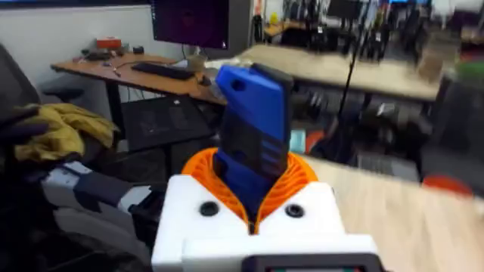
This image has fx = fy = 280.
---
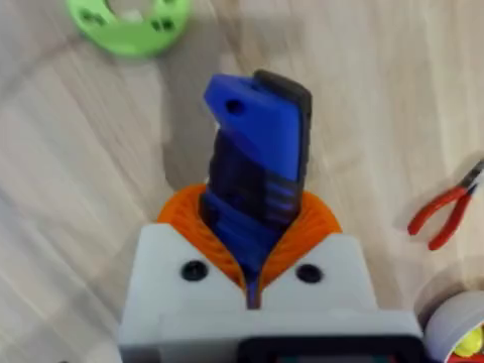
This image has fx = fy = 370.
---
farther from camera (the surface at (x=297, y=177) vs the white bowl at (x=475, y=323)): white bowl at (x=475, y=323)
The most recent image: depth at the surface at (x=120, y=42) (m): 0.28
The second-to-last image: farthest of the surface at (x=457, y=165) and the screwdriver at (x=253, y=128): surface at (x=457, y=165)
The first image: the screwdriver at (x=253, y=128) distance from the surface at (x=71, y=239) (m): 1.88
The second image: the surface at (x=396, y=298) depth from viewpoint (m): 0.50
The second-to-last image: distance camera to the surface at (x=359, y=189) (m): 0.82
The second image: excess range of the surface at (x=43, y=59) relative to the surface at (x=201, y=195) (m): 0.11
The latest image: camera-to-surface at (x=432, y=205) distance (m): 0.44
